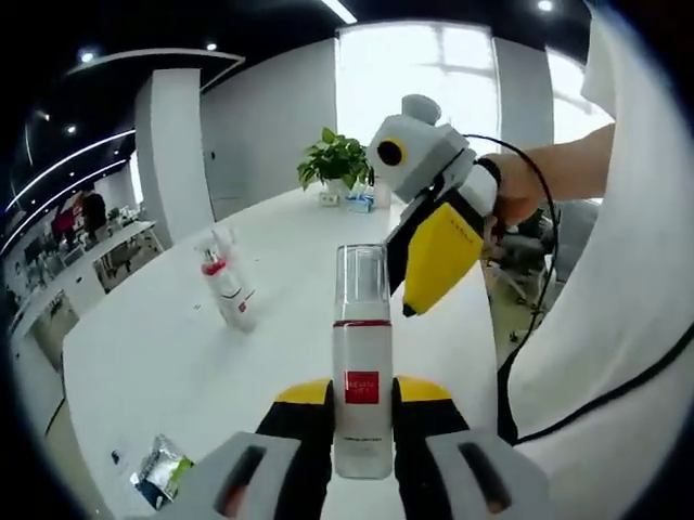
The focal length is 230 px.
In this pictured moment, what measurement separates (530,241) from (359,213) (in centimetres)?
129.1

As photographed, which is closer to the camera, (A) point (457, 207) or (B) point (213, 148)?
(A) point (457, 207)

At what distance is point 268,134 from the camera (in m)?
2.334

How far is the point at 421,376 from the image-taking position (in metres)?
0.289

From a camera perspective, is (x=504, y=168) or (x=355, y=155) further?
(x=355, y=155)

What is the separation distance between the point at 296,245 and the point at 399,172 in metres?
0.550

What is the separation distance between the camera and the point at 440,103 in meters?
1.710

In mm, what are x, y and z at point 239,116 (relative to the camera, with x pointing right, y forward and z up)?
(-1632, 2263, 2175)

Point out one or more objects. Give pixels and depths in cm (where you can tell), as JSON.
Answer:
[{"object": "white pump bottle", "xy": [361, 347], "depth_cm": 9.8}, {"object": "green foil sachet", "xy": [161, 476]}, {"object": "white table", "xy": [142, 369]}, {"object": "potted plant", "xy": [338, 165], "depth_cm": 93.8}]

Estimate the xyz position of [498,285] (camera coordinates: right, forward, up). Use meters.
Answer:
(1.271, 1.802, -0.095)

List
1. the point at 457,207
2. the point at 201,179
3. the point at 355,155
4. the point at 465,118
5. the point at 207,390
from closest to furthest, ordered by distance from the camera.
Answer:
the point at 457,207 < the point at 207,390 < the point at 355,155 < the point at 465,118 < the point at 201,179

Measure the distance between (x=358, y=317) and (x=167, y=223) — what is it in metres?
2.780

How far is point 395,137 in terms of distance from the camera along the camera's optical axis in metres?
0.152

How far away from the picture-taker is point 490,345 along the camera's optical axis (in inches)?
12.60

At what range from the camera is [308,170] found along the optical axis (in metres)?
1.013

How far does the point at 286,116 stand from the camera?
7.089 ft

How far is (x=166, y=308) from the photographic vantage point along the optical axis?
0.419m

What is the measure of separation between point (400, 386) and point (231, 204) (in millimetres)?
3680
